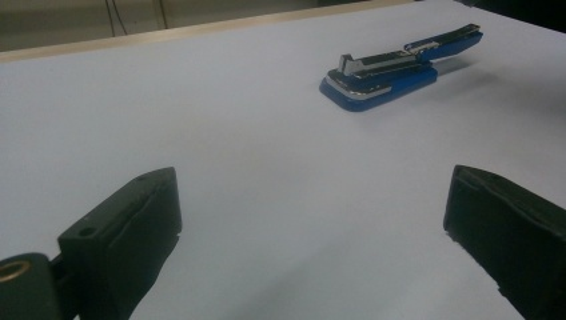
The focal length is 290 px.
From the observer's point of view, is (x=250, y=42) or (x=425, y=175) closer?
(x=425, y=175)

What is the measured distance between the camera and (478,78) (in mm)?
332

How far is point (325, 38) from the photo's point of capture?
0.40 metres

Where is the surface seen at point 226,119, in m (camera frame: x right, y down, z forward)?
(-0.049, -0.035, 0.251)

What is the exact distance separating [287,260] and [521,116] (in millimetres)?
274

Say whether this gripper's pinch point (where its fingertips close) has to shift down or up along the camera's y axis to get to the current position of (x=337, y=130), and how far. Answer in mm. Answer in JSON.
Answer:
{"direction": "up", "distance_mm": 33}

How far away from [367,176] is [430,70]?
18.3 cm

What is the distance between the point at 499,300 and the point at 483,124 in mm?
173

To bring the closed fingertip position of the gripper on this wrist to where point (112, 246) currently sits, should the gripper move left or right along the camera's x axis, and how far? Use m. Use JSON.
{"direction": "left", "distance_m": 0.046}

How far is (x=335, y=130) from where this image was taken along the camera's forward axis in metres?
0.25

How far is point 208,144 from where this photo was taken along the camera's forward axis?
22.6 cm

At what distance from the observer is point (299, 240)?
0.17m

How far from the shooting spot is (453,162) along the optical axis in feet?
0.74

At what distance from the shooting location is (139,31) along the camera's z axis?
1297mm

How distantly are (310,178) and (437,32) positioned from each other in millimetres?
371

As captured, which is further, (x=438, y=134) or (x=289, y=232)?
(x=438, y=134)

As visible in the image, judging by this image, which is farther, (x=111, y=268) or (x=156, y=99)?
(x=156, y=99)

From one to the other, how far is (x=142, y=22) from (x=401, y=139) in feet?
4.60

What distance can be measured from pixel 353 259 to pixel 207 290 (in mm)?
79

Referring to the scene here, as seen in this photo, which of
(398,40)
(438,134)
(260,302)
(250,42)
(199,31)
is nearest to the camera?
(260,302)

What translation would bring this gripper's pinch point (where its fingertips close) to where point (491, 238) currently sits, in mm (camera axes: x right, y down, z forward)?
(43, 12, -40)

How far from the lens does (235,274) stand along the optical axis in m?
0.15

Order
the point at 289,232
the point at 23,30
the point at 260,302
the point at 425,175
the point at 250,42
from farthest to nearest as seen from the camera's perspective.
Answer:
the point at 23,30, the point at 250,42, the point at 425,175, the point at 289,232, the point at 260,302

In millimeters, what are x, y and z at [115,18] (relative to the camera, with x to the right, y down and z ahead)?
(-689, -585, 1180)

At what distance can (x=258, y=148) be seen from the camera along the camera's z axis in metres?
0.23

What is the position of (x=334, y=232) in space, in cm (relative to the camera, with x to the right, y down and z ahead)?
(3.1, 4.3, 17.4)

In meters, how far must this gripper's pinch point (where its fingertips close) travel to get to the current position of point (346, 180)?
0.10
